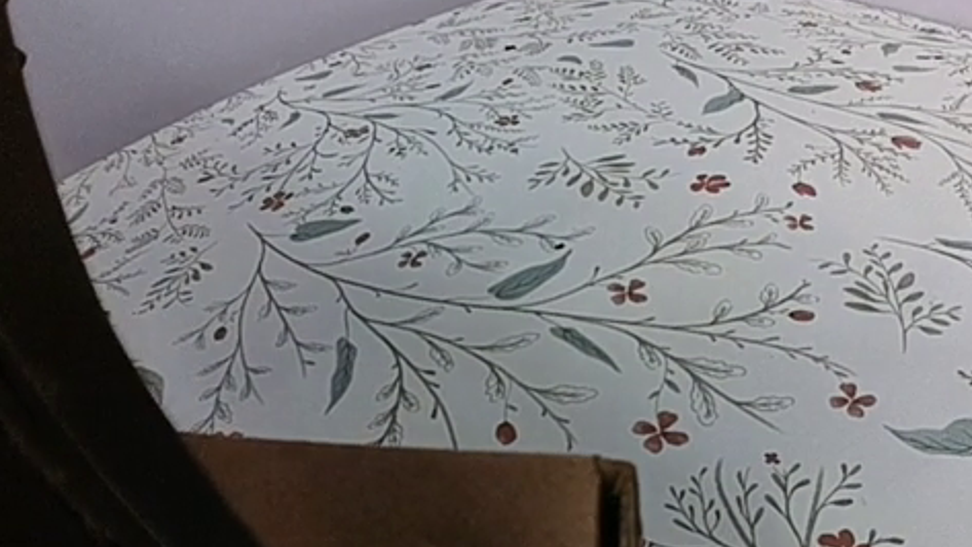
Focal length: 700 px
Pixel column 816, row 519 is 0.0 cm above the table.
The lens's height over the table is 14.1 cm.
